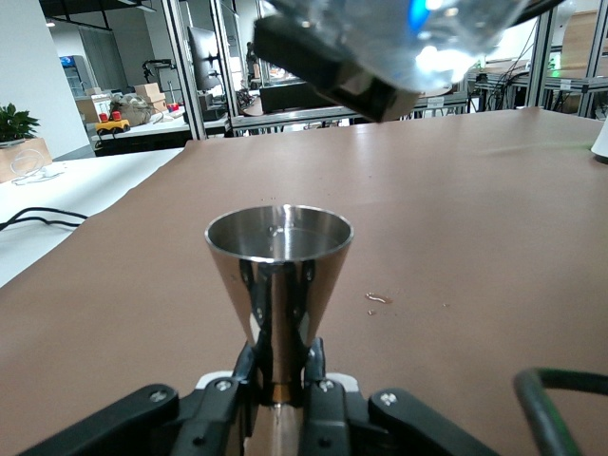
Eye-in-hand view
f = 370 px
Pick the nearer of the surface at (x=420, y=189) and the surface at (x=351, y=335).

The surface at (x=351, y=335).

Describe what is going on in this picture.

A black gripper holds a shiny metal jigger upright over a table covered in brown paper, while a clear, rounded object held by another dark gripper hangs above it. A few drops of liquid have landed on the paper. Behind the table are metal frames, cluttered desks and a leafy plant in what looks like a workshop or lab.

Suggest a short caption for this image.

Robot gripper holding a metal jigger

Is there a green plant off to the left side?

Yes, at the left edge.

Find how much deeper the surface at (x=530, y=118) is than the jigger @ (x=279, y=275) in this image.

1.003 metres.

Looking at this photo, what's the depth of the surface at (x=522, y=324)?

0.313 metres.

